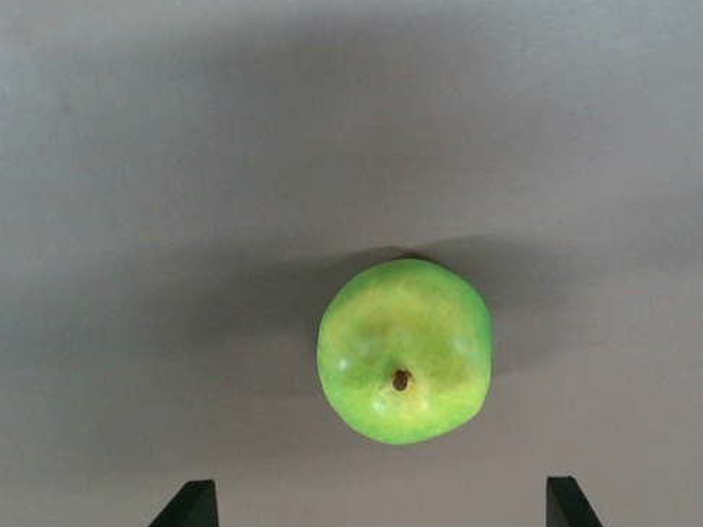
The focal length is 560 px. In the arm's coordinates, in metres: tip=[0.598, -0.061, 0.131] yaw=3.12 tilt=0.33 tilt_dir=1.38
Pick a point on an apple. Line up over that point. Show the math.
Apple: at (404, 347)
Spot straight below the gripper: (400, 357)
Error right in the image ≈ 0.002 m
Error up in the image ≈ 0.005 m
Image right, in the arm's axes = (cos(yaw), sin(yaw)) = (cos(3.12), sin(3.12)) = (-1.000, 0.022)
Image up, in the arm's axes = (-sin(yaw), cos(yaw)) = (-0.022, -1.000)
Move = error right × image right + error up × image up = 0.002 × (-1.000, 0.022) + 0.005 × (-0.022, -1.000) = (-0.002, -0.005) m
Target = tip + move = (0.598, -0.061) + (-0.002, -0.005) = (0.596, -0.066) m
Length of the move = √((-0.002)² + (-0.005)²) = 0.005 m
Lined up before the move (within 0.02 m)? 0.005 < 0.02, so yes
